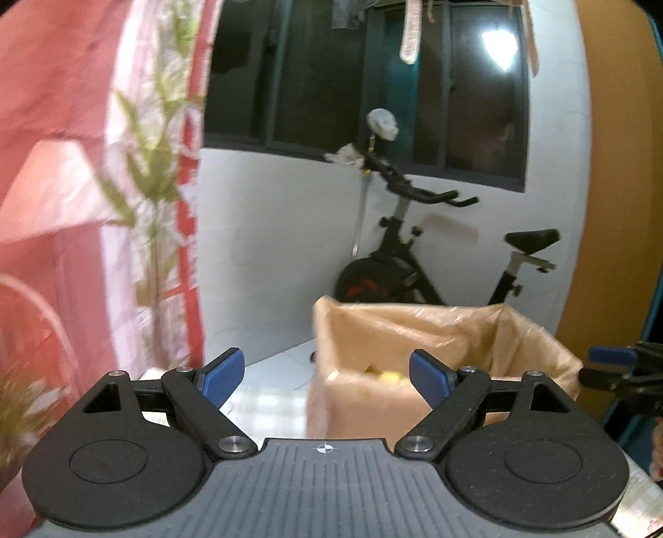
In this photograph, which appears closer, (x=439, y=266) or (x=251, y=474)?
(x=251, y=474)

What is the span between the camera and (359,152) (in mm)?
1683

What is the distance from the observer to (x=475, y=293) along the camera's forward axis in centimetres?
141.3

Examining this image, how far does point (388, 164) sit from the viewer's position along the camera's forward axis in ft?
4.556

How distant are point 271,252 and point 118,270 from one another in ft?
3.031

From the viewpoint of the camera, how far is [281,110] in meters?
1.375

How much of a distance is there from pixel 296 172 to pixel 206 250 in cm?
57.0

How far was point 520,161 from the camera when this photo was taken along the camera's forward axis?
1.217 m

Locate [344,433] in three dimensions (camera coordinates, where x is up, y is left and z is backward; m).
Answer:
(-0.128, -0.016, -0.235)

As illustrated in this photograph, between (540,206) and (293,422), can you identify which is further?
(540,206)

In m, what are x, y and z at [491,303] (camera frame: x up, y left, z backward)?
(-0.097, -0.682, -1.147)

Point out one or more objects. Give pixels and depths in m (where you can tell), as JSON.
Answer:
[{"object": "tan plastic bag", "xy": [434, 331], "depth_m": 0.421}, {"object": "exercise bike", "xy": [392, 243], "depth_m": 1.420}, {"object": "checked tablecloth", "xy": [269, 409], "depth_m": 0.493}, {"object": "orange panel", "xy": [613, 186]}]

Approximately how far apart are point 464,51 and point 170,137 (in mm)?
1712

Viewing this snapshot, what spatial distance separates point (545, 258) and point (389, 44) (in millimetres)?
1679

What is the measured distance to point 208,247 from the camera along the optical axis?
3.620ft

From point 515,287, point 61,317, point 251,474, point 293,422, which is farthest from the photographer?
point 515,287

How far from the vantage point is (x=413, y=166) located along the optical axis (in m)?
1.691

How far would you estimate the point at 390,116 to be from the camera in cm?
163.4
